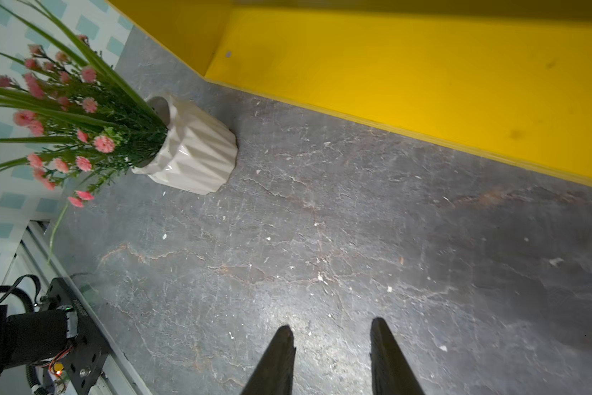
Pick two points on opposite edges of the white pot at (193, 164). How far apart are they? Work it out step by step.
True span ≈ 8.5 cm
Edge pixels: (177, 187), (198, 107)
Apparent span = √((198 - 177)² + (187 - 107)²) = 83 px
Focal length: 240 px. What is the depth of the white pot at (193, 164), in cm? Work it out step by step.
Distance from the camera = focal length × true span / apparent span = 240 × 8.5 / 83 = 24.6 cm
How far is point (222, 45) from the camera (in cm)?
33.3
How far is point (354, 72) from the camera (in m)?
0.241
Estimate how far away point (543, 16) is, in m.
0.181
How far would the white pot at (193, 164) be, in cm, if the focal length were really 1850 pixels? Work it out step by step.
Distance from the camera = focal length × true span / apparent span = 1850 × 8.5 / 83 = 189.5 cm
